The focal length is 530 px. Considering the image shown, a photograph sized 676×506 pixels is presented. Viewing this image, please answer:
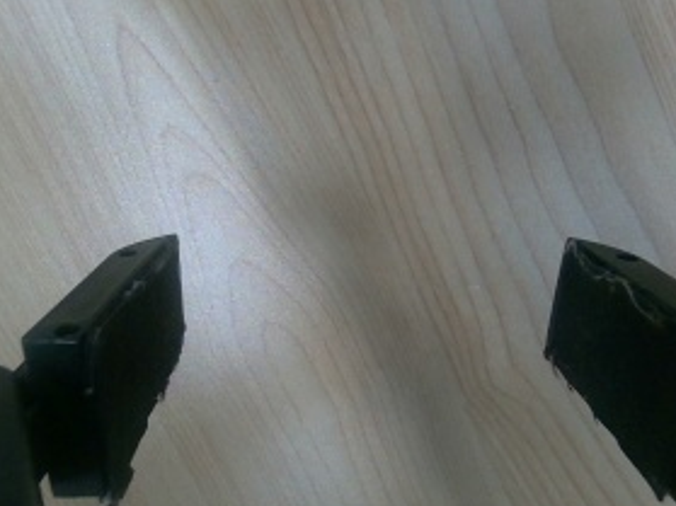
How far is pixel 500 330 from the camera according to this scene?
0.164 meters

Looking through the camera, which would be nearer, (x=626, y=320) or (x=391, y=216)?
(x=626, y=320)

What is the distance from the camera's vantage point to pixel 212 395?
0.167 m

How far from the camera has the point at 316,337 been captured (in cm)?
16.4

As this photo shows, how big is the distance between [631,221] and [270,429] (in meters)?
0.127

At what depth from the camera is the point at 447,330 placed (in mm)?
164

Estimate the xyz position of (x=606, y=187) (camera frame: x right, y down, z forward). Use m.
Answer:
(0.078, -0.019, 0.157)

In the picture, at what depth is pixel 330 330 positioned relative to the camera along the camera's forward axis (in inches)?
6.44

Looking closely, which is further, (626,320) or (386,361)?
(386,361)

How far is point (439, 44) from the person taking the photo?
0.489 feet

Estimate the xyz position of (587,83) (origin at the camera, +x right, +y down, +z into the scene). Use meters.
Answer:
(0.071, -0.048, 0.151)

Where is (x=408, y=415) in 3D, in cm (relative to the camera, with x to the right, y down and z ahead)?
(2.2, 5.2, 16.9)

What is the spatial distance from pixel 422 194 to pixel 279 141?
1.76 inches

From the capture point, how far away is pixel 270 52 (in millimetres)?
149

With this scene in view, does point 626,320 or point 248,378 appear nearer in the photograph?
point 626,320

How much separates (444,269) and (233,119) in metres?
0.077

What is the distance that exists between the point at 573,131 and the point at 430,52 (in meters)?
0.047

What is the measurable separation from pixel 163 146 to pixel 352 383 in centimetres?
9.3

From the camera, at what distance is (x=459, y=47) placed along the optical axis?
14.9 centimetres

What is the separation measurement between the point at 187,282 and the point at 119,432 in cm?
9.1

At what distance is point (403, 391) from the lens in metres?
0.167
